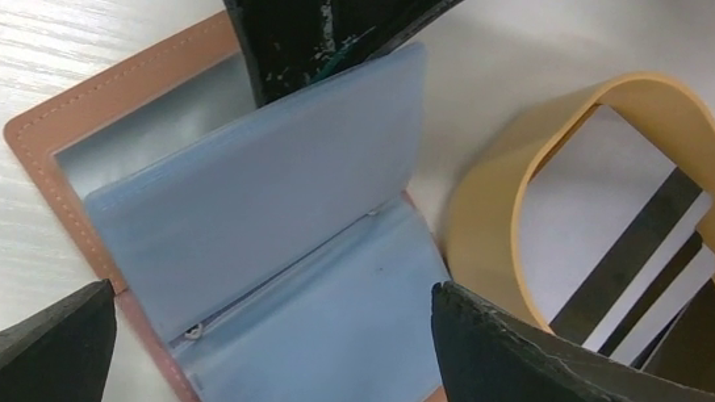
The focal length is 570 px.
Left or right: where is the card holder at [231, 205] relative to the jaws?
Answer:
Should be left.
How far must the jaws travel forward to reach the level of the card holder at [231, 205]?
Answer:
I'd say 1.9 centimeters.
